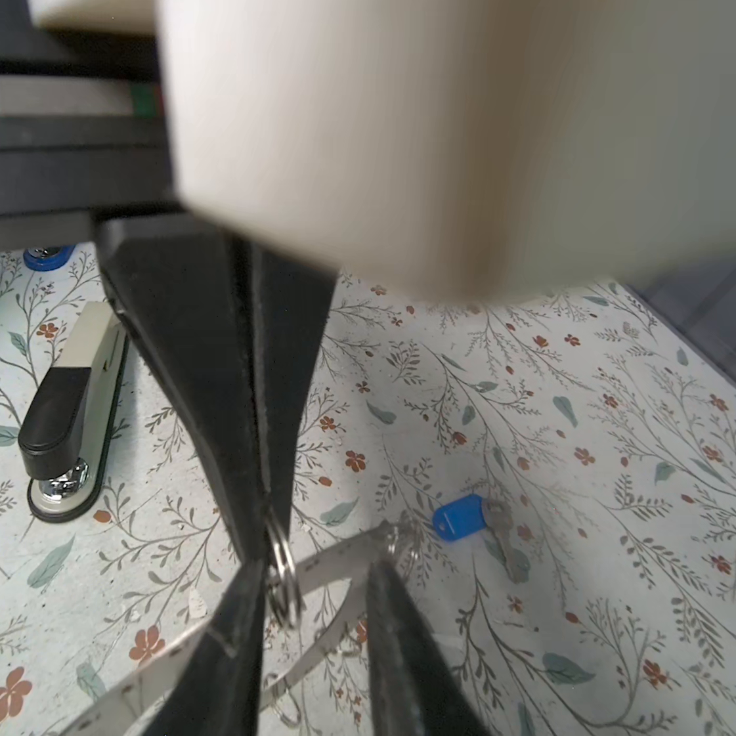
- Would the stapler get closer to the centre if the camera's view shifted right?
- no
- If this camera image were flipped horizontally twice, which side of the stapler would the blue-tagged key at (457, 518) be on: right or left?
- right
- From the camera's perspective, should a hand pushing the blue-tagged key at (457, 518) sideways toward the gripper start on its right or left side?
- right
